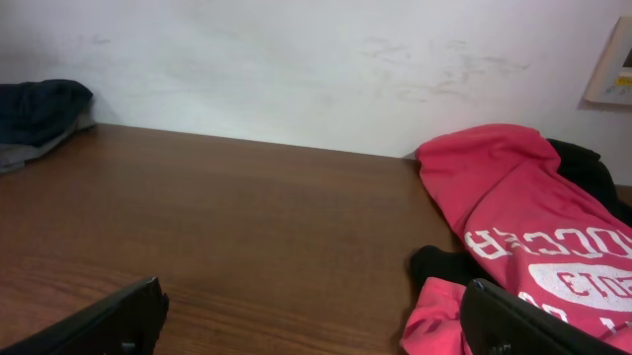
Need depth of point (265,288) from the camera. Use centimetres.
32.0
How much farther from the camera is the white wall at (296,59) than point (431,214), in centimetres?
11.5
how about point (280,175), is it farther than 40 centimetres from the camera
Yes
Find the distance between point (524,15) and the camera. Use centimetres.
47.4
